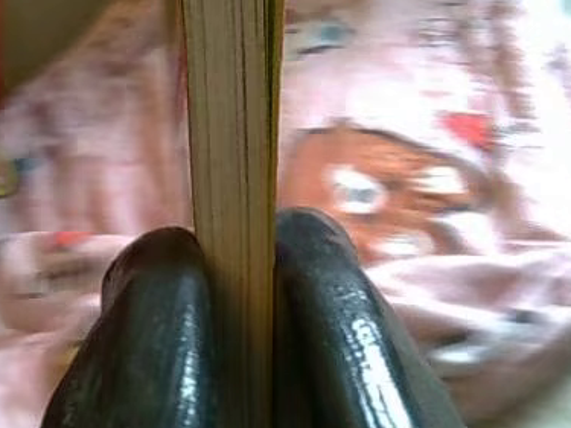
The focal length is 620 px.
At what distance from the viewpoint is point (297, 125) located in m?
0.677

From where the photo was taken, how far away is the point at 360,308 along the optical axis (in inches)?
2.75

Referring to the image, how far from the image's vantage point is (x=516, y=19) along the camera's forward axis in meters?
0.784

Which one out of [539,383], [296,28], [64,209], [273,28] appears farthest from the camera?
[296,28]

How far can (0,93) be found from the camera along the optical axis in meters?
0.770

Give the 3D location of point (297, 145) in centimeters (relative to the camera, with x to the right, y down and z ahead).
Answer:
(1.0, -7.1, 64.8)

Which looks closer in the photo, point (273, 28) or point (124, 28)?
point (273, 28)

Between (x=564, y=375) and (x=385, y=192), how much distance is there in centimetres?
21.9

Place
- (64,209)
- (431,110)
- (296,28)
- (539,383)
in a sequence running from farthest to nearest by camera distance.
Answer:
1. (296,28)
2. (431,110)
3. (64,209)
4. (539,383)

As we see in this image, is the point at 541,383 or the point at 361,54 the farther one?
the point at 361,54

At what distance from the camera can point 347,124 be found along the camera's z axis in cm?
67.3

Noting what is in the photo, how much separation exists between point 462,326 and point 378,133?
29.3 cm

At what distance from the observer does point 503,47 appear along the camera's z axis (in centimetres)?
75.3

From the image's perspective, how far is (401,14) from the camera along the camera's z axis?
2.810ft

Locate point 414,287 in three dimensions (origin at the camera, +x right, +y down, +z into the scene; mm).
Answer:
(91, 53, 448)

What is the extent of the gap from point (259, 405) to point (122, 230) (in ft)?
1.613

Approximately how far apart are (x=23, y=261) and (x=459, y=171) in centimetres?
41.1

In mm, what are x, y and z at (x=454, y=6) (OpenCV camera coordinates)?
(225, -279, 856)

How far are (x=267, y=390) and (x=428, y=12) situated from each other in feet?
2.786

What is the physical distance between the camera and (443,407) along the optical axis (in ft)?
0.205

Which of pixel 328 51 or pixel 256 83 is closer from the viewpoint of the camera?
pixel 256 83

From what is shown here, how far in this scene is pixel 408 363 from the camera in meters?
0.064

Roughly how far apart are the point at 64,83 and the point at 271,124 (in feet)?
2.504
